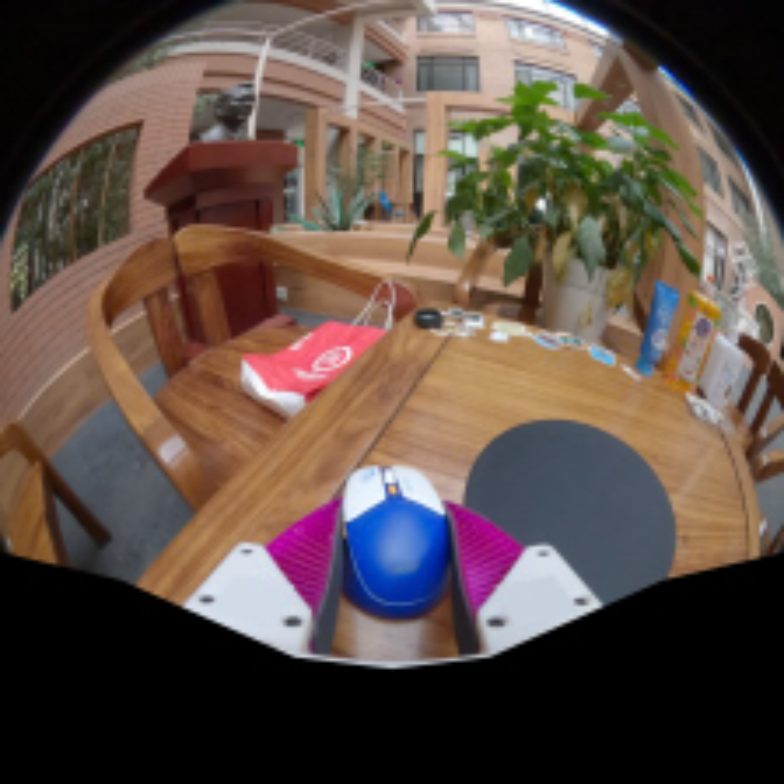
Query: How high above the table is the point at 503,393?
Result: 0.0 cm
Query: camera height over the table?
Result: 18.4 cm
